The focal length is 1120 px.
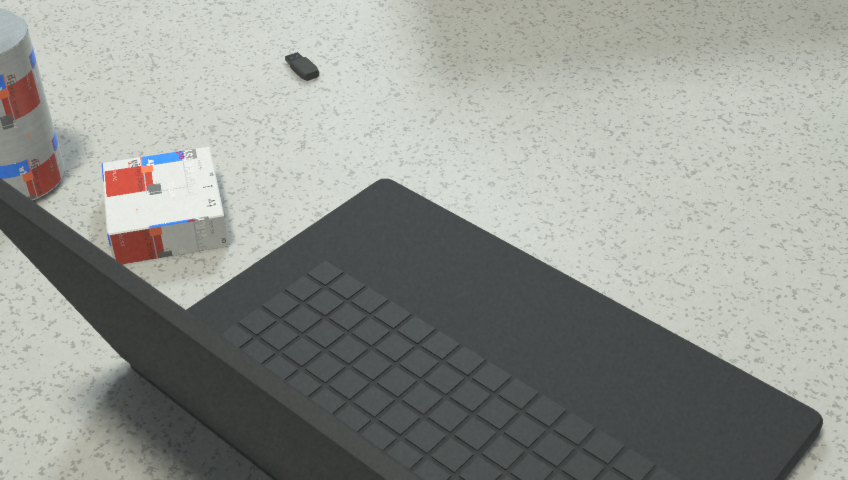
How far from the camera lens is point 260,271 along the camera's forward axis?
27.59 inches

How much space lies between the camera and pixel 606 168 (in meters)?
0.80

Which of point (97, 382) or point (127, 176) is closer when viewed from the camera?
point (97, 382)

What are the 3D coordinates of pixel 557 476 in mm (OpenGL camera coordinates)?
(69, -123, -579)

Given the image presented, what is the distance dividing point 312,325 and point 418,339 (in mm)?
64

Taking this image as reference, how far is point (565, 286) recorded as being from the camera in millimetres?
690

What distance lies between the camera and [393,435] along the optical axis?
0.60 metres

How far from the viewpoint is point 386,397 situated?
620 millimetres

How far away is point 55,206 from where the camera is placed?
0.77m

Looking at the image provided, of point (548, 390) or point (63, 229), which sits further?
point (548, 390)

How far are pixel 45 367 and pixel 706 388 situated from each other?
15.03 inches

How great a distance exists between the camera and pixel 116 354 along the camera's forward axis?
663 millimetres

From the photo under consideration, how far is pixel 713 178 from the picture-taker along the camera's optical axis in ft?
2.60

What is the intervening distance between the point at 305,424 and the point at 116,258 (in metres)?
0.39

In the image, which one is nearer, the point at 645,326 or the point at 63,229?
the point at 63,229

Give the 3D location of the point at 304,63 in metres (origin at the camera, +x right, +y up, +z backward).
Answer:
(-0.096, 0.141, -0.894)

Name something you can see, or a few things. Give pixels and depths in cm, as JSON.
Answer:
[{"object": "box", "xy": [163, 206], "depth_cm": 72.6}, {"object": "laptop", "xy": [424, 357], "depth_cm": 64.3}]

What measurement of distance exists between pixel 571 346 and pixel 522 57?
33.9cm
